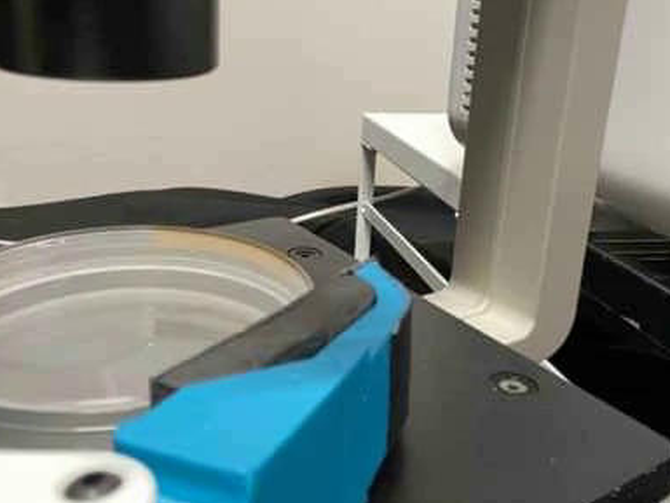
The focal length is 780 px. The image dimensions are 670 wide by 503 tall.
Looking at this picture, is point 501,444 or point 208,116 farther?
point 208,116

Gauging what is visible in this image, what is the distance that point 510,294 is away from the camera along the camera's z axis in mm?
260

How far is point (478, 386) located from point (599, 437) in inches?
1.23

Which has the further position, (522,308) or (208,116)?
(208,116)

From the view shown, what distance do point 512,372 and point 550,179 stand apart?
0.211 ft

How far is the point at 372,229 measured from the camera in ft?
2.289

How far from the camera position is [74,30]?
0.459 feet

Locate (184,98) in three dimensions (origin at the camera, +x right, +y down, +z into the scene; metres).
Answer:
(-0.161, -0.163, 0.836)

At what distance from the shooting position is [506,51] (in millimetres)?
239

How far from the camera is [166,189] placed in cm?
86.7

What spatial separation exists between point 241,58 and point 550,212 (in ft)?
2.129

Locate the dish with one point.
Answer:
[63,330]

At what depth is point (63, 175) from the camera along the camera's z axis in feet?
2.716

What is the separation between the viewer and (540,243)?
24.7 cm

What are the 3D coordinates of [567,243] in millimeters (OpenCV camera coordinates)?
(74, -3, 249)

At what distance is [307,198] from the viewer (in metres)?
0.897

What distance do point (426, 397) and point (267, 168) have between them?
71.9cm

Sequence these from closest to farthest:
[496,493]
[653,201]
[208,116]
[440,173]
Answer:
[496,493], [653,201], [440,173], [208,116]
